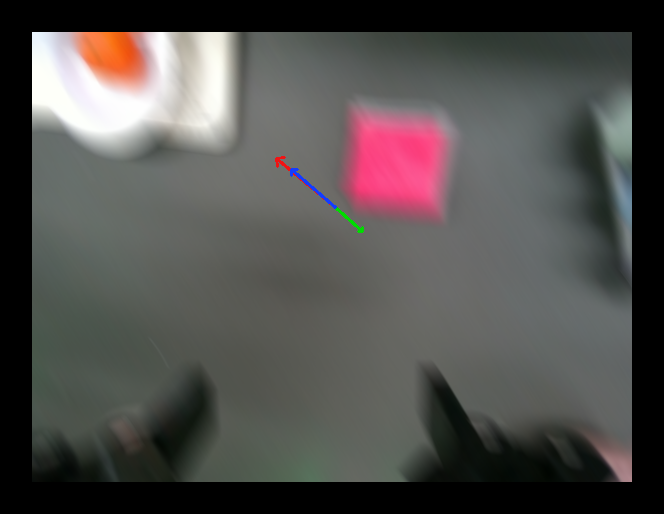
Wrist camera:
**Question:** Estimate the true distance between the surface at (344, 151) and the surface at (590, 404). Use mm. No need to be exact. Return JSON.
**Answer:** {"result_mm": 494}

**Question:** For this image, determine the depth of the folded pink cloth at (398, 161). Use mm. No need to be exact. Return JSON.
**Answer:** {"result_mm": 457}

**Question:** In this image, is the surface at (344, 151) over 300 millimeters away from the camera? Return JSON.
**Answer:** {"result": true}

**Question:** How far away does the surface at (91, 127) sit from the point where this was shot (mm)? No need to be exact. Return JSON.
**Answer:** {"result_mm": 539}

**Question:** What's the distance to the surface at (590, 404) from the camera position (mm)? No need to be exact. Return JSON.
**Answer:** {"result_mm": 507}

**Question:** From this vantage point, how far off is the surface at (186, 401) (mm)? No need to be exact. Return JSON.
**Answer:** {"result_mm": 126}

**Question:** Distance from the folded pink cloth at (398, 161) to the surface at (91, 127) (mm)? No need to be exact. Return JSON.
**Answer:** {"result_mm": 459}

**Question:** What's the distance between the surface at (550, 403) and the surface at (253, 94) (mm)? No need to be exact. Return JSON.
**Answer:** {"result_mm": 604}

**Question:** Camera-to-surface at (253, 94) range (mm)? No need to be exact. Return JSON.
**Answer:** {"result_mm": 488}

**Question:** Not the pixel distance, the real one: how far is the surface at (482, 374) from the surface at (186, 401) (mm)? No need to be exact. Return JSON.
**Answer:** {"result_mm": 498}

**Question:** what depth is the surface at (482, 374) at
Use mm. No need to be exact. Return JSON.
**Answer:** {"result_mm": 529}

